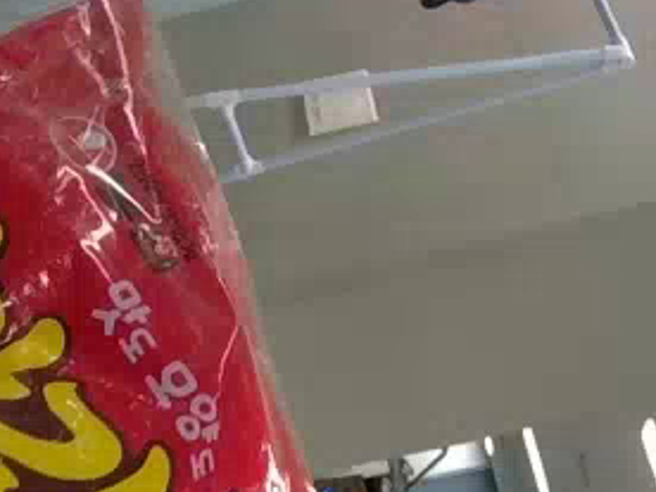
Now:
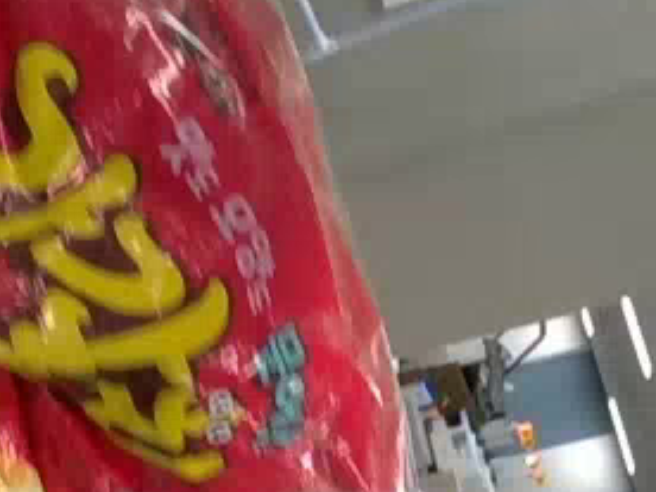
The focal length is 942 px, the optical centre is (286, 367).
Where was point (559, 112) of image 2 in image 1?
[474, 248]
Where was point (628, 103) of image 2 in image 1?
[539, 244]
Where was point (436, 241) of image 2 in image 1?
[349, 363]
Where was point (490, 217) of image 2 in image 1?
[403, 343]
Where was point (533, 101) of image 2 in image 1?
[450, 235]
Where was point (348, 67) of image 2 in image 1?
[271, 188]
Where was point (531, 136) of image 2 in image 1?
[446, 268]
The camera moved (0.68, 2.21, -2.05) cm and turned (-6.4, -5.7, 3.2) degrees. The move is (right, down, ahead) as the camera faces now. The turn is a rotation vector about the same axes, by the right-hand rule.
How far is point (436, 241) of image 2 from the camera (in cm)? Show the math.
Match in image 1: (349, 363)
Lens distortion: small
Corrected for the turn = (349, 363) rotated by (6.4, 5.7, -3.2) degrees = (442, 250)
Shift in y = 250 - 241 = 9 px, too small to triangulate
Depth ≈ 169.1 cm
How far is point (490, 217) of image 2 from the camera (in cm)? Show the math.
Match in image 1: (403, 343)
Lens distortion: small
Corrected for the turn = (403, 343) rotated by (6.4, 5.7, -3.2) degrees = (497, 226)
Shift in y = 226 - 217 = 9 px, too small to triangulate
Depth ≈ 164.1 cm
